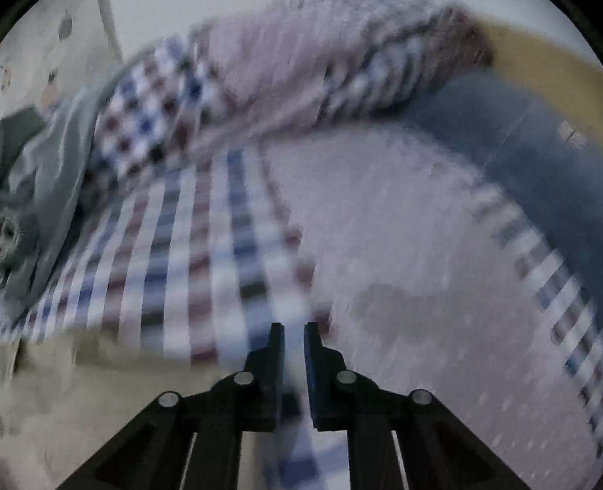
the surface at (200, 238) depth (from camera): 261 mm
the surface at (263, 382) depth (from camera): 78 mm
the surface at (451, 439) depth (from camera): 44 mm
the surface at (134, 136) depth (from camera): 297 mm
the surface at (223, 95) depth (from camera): 309 mm
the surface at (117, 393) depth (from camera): 124 mm
